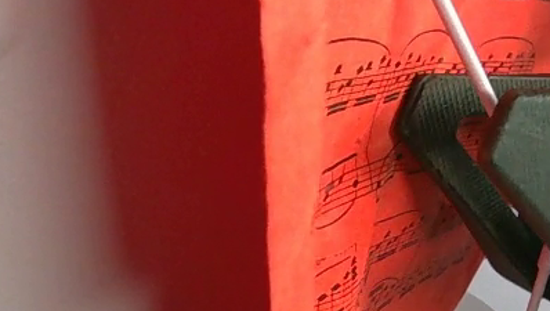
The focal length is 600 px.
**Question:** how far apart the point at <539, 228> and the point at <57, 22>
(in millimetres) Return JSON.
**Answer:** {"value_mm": 99}

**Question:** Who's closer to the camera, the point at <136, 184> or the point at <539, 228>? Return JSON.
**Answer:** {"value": "point at <136, 184>"}

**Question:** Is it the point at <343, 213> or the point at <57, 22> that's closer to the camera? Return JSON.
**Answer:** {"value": "point at <57, 22>"}

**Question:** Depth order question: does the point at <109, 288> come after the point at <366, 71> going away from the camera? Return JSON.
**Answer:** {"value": false}

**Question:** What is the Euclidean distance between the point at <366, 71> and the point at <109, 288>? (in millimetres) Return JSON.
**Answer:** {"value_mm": 60}

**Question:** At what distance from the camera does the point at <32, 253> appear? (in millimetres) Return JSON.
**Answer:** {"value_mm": 71}

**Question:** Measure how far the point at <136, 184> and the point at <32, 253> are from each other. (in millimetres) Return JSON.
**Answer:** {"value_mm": 16}

